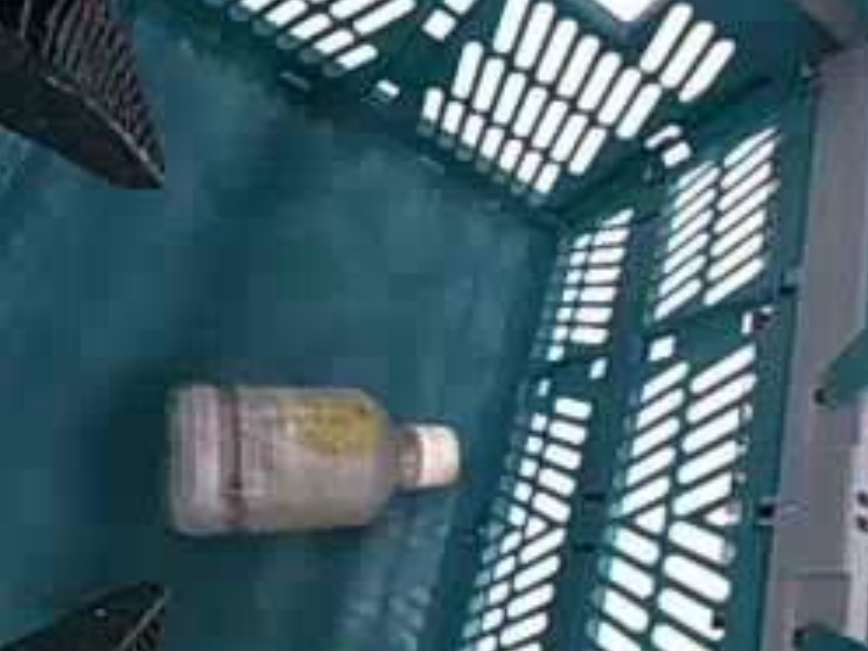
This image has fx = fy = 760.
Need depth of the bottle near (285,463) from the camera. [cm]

34.0 cm

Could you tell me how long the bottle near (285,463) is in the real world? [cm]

14.5 cm

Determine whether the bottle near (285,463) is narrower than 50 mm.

No

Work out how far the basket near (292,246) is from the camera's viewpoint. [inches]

16.3 in

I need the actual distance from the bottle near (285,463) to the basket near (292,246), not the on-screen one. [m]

0.133 m

